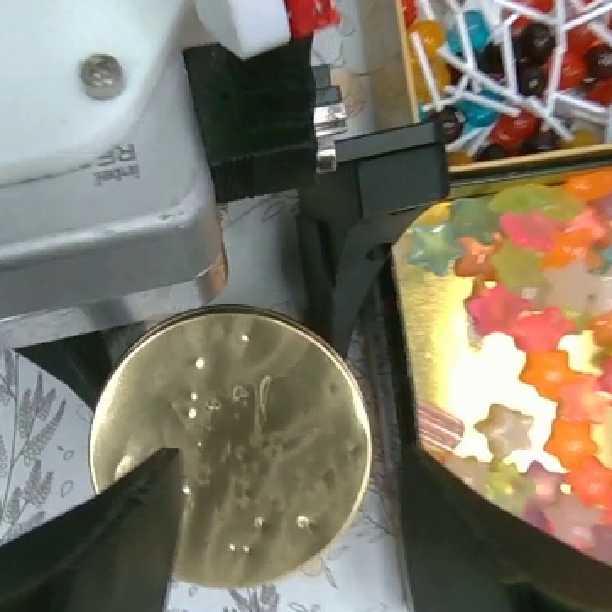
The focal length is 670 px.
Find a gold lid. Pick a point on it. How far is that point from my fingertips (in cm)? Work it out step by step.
Where the fingertips would meet: at (290, 463), depth ≈ 14.9 cm
Gold lid: at (237, 387), depth ≈ 19.4 cm
Forward = object depth - fingertip depth = 19.4 - 14.9 = 4.5 cm
Right of the fingertips ≈ -1.6 cm
Down from the fingertips ≈ -1.6 cm
Straight-line distance = √(forward² + right² + down²) = √(4.5² + (-1.6)² + (-1.6)²) = 5.0 cm
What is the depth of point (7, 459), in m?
0.25
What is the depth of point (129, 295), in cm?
9.5
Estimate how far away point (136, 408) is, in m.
0.19
